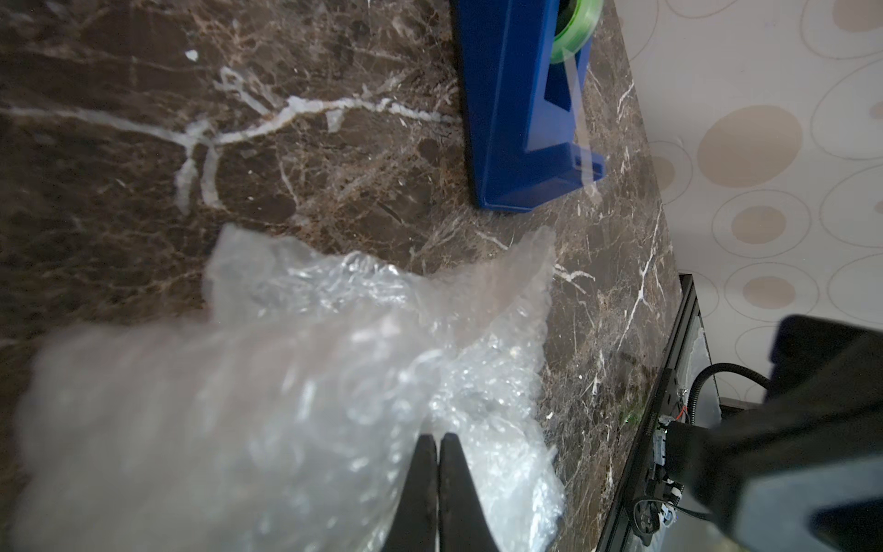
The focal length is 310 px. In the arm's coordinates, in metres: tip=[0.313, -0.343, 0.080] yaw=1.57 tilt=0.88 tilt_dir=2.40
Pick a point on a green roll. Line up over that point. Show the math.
Green roll: at (581, 29)
Spot straight below the gripper: (349, 406)
Error right in the picture ≈ 0.094 m
Error up in the picture ≈ 0.185 m
Picture right, in the arm's axes = (cos(yaw), sin(yaw)) = (cos(1.57), sin(1.57)) = (0.001, 1.000)
Picture up, in the arm's axes = (-sin(yaw), cos(yaw)) = (-1.000, 0.001)
Move = error right × picture right + error up × picture up = 0.094 × (0.001, 1.000) + 0.185 × (-1.000, 0.001) = (-0.185, 0.094) m
Target = tip + move = (0.313, -0.343) + (-0.185, 0.094) = (0.128, -0.249) m
Length of the move = √((-0.185)² + 0.094²) = 0.208 m
Lined up to begin with (within 0.02 m)? 0.208 ≥ 0.02, so no
